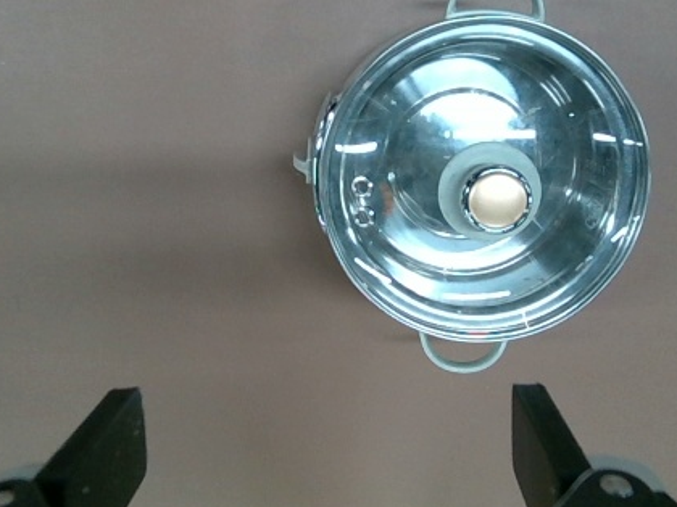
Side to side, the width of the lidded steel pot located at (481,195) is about 25 centimeters.
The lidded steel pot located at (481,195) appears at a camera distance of 40 centimeters.
